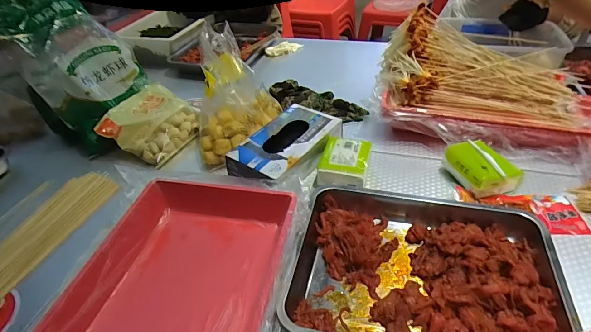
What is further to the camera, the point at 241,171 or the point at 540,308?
the point at 241,171

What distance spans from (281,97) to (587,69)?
0.793 metres

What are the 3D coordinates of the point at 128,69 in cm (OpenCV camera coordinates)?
(-40.0, -23.0, 83.7)

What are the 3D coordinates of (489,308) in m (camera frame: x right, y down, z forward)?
(0.252, 0.186, 0.456)

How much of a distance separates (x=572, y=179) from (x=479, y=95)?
0.832ft

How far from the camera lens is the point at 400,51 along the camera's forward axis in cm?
79.7

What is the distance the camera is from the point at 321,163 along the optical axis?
0.666 metres

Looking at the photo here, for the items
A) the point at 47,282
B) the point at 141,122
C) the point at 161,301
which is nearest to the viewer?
the point at 161,301

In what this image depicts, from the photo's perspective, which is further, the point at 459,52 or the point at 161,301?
the point at 459,52

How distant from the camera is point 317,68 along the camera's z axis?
1139 mm

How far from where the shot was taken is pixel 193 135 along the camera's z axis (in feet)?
2.610

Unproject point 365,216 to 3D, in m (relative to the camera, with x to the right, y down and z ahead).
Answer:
(0.119, 0.086, 0.595)

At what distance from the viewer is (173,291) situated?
0.499 m

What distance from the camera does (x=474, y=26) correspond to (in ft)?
3.488

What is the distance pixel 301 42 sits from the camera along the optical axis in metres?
1.213

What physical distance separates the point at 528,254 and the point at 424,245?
0.145 metres

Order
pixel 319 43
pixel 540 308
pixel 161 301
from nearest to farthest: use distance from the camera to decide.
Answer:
pixel 540 308 → pixel 161 301 → pixel 319 43

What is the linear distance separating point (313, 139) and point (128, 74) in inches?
19.30

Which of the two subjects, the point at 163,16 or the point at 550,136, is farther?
the point at 163,16

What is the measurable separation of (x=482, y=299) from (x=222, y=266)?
1.187 feet

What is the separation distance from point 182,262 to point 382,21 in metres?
2.190

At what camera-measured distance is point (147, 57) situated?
111.1 cm

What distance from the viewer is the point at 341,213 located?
59.6 cm
